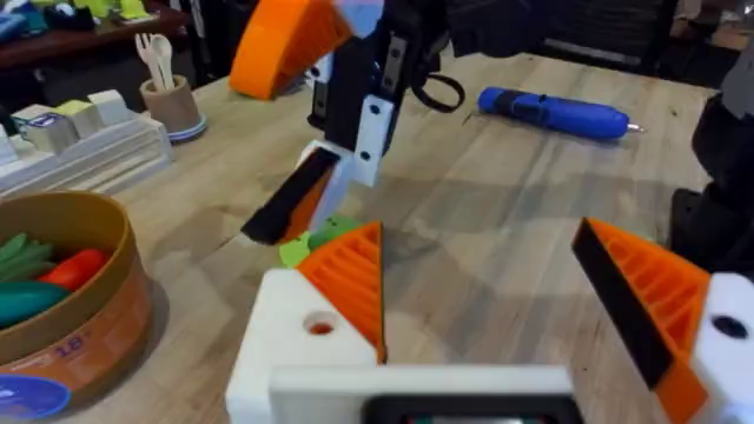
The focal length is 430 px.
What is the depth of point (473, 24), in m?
0.295
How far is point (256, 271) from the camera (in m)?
0.395
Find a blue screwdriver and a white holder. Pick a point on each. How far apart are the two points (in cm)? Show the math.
Blue screwdriver: at (554, 114), depth ≈ 59.8 cm
White holder: at (104, 153), depth ≈ 48.0 cm
Difference across the image ≈ 55.8 cm
Depth difference = 59.8 - 48.0 = 11.8 cm
Total distance = sqrt(difference across the image^2 + depth difference^2) = sqrt(55.8^2 + 11.8^2) = 57.0 cm
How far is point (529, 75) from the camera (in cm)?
78.4
